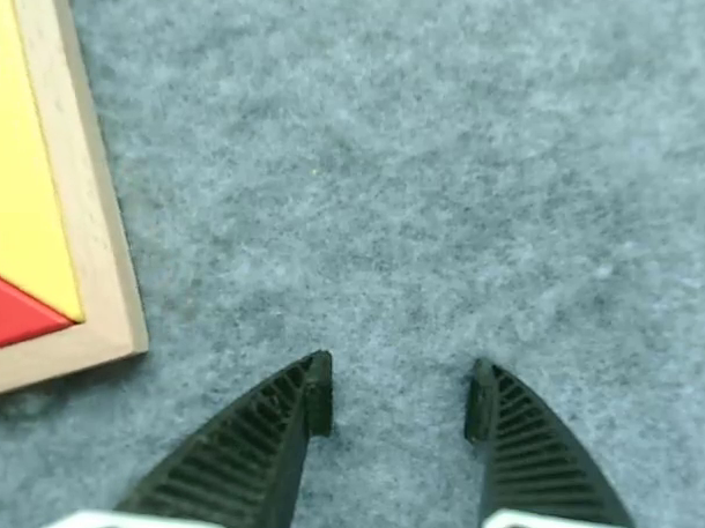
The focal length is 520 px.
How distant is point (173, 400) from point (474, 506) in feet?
0.24

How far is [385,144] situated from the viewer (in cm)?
12.6

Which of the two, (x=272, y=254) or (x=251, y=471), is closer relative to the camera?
(x=251, y=471)

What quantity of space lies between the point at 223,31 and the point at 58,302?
7.5 cm

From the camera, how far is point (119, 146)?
13.1 centimetres

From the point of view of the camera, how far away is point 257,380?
12.3 centimetres

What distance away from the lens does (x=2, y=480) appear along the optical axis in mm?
126

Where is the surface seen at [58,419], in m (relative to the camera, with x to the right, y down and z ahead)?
(-0.070, 0.037, 0.126)

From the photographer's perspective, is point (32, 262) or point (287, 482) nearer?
point (287, 482)

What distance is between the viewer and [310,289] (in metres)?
0.12

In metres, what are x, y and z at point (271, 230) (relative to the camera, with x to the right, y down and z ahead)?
(-0.020, -0.008, 0.126)

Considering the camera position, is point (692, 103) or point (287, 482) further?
point (692, 103)

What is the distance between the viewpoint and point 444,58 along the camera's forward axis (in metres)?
0.13

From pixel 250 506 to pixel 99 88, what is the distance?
0.353 feet

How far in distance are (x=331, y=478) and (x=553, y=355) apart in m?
0.06

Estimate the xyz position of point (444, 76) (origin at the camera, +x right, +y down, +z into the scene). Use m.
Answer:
(0.022, -0.045, 0.126)

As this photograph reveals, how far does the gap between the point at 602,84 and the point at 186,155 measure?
0.332ft

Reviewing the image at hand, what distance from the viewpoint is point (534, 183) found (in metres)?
0.12

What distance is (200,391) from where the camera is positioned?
0.12 meters

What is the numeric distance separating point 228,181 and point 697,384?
11.9 centimetres

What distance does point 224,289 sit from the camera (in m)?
0.13
